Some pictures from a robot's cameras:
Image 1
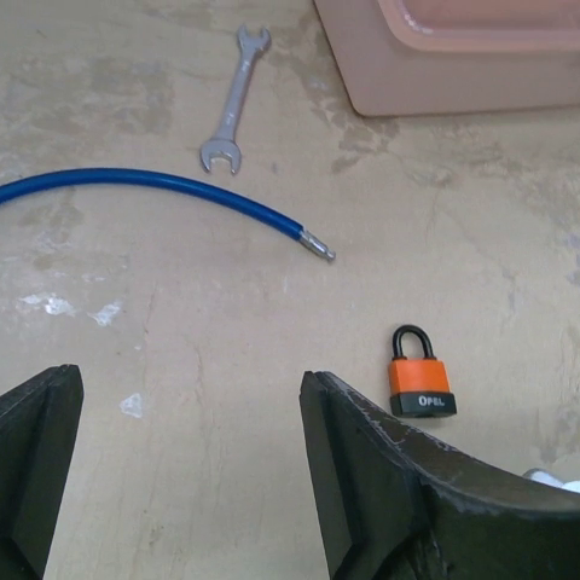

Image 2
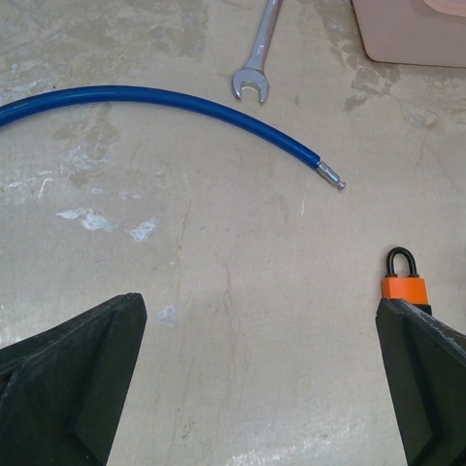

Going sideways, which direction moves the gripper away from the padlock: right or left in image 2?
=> left
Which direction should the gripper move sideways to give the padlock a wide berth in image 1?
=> left
